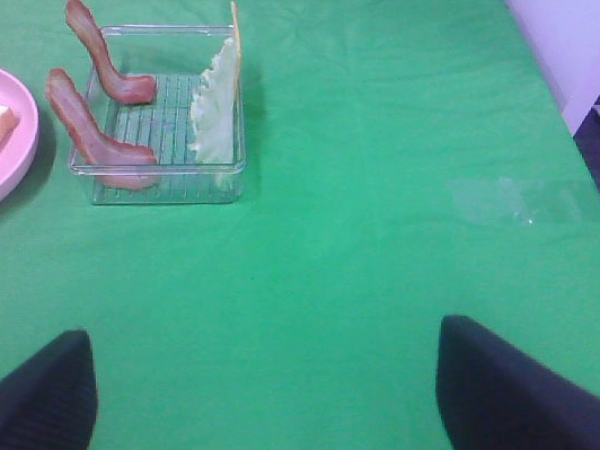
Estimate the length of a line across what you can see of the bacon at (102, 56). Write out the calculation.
True span ~ 10.3 cm
Endpoints: (66, 18), (147, 103)
Span in pixels = sqrt((147 - 66)**2 + (103 - 18)**2) = 117 px
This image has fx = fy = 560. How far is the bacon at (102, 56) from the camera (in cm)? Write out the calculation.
Depth = focal length * true span / span in pixels = 560 * 10.3 / 117 = 49.3 cm
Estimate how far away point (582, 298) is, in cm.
41.8
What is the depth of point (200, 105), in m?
0.401
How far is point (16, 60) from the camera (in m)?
0.569
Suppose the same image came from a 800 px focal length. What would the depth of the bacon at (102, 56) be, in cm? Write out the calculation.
Depth = focal length * true span / span in pixels = 800 * 10.3 / 117 = 70.4 cm
